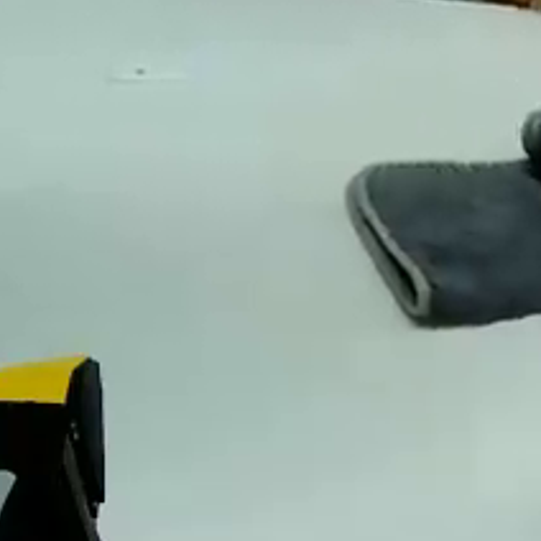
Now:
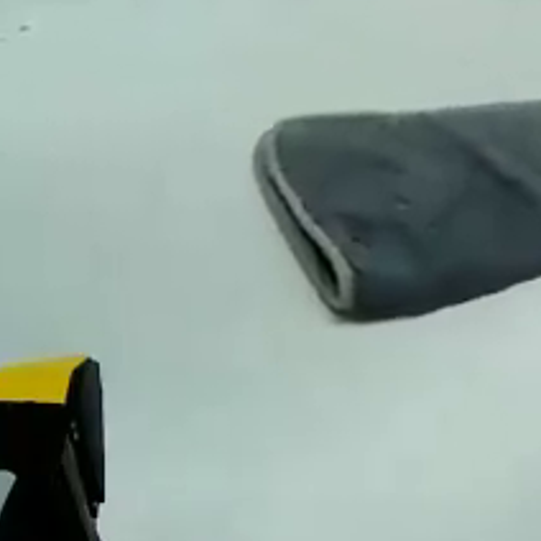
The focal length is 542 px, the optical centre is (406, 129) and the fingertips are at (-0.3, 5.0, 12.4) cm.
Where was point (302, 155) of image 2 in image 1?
[388, 193]
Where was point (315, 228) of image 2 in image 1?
[399, 251]
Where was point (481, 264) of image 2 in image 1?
out of view
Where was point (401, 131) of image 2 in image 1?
[475, 177]
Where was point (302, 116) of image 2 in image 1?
[389, 161]
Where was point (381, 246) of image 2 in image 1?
[455, 268]
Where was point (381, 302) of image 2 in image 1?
[455, 312]
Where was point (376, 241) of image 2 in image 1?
[450, 264]
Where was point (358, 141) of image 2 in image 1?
[437, 184]
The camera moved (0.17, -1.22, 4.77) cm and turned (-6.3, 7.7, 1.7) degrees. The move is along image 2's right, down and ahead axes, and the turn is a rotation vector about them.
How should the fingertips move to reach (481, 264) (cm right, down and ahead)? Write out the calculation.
Match in image 1: out of view, so can't triangulate
Depth by eye ≈ 25.8 cm
Right of the camera ≈ 3.6 cm
Down from the camera ≈ 6.6 cm
From the fingertips = (right, down, depth) − fingertips = (3.6, 6.6, 25.8) − (-0.3, 5.0, 12.4) = (3.9, 1.6, 13.4) cm
Between the fingers? no
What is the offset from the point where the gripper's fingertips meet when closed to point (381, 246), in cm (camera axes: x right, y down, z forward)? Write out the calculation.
Match in image 1: (455, 268)
Lens distortion: small
With the camera's turn undone = (455, 268) rotated by (6.3, -7.7, -1.7) degrees = (385, 205)
Shift in y = 205 − 246 = -41 px
Pixels from centre = 205 − 129 = 76 px
Depth = (focal length × move down − pixels from centre × move ahead) ÷ shift = (542 × (-1.22) − 76 × 4.77) ÷ (-41) = (-661.24 − 362.52) ÷ (-41) = -1023.76 ÷ (-41) = 25.0 cm
Right of the camera = (x − centre x) × depth ÷ focal length = (381 − 406) × 25.0 ÷ 542 = -1.2 cm
Down from the camera = (y − centre y) × depth ÷ focal length = (246 − 129) × 25.0 ÷ 542 = 5.4 cm
From the fingertips = (right, down, depth) − fingertips = (-1.2, 5.4, 25.0) − (-0.3, 5.0, 12.4) = (-0.9, 0.4, 12.6) cm
Between the fingers? no
